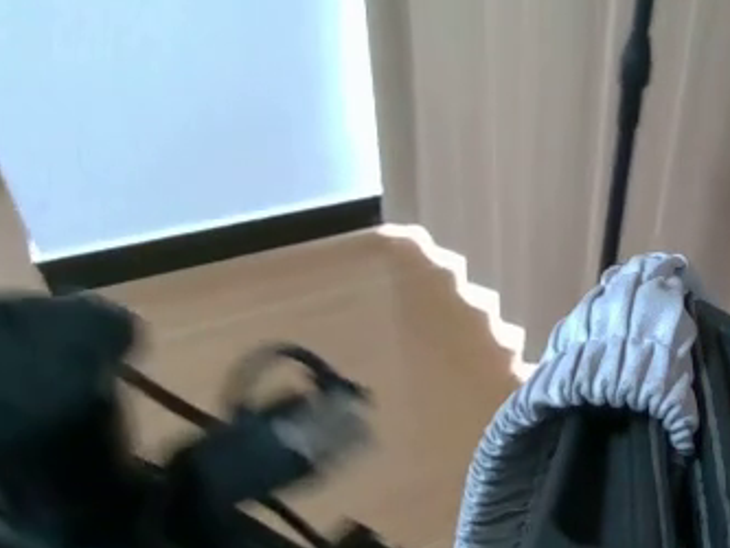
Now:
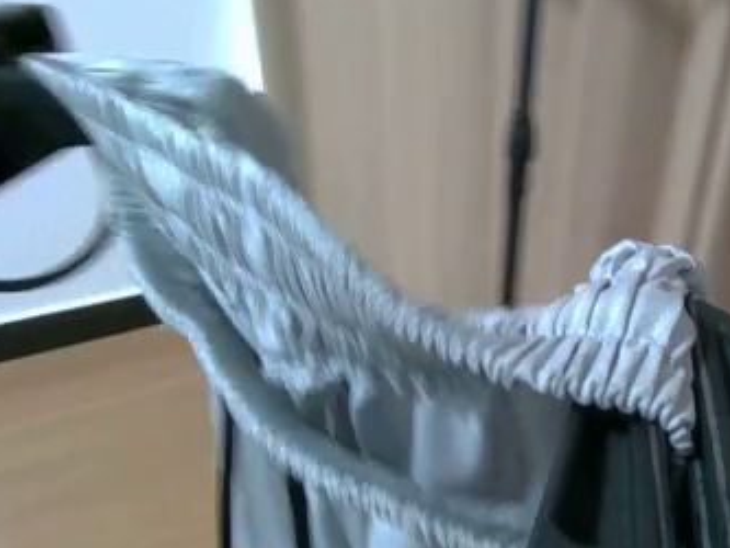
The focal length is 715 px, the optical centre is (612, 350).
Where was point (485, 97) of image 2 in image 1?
[596, 20]
